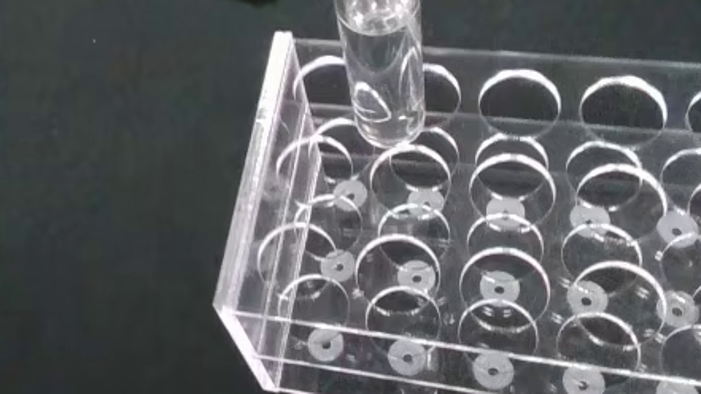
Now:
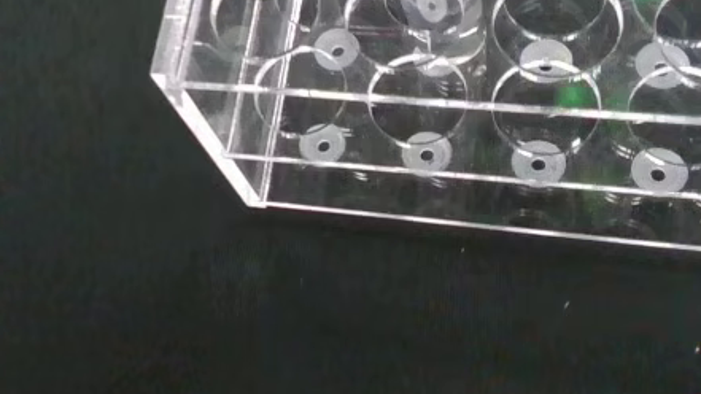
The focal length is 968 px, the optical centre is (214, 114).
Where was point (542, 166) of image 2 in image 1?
[496, 372]
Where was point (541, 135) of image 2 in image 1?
[495, 346]
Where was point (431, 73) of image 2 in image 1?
[409, 292]
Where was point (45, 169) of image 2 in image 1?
[95, 352]
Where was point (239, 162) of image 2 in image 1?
[264, 361]
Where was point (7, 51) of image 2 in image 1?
[64, 250]
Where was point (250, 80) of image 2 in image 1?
[275, 303]
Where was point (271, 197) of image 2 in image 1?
[282, 384]
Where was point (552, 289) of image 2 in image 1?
out of view
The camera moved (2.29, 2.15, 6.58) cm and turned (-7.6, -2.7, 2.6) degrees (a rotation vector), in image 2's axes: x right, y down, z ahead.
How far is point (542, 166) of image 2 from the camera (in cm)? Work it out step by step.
Match in image 1: (496, 372)
Lens distortion: small
With the camera's turn undone = (496, 372) rotated by (7.6, 2.7, -2.6) degrees = (547, 227)
Shift in y = 227 - 166 = 61 px
Pixels from centre = 227 - 114 = 113 px
Depth = (focal length * move down - pixels from centre * move ahead) / shift = (968 * 2.15 - 113 * 6.58) / 61 = (2081.2 - 743.54) / 61 = 1337.66 / 61 = 21.9 cm
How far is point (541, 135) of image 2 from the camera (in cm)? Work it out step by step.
Match in image 1: (495, 346)
Lens distortion: small
With the camera's turn undone = (495, 346) rotated by (7.6, 2.7, -2.6) degrees = (546, 202)
Shift in y = 202 - 135 = 67 px
Pixels from centre = 202 - 114 = 88 px
Depth = (focal length * move down - pixels from centre * move ahead) / shift = (968 * 2.15 - 88 * 6.58) / 67 = (2081.2 - 579.04) / 67 = 1502.16 / 67 = 22.4 cm
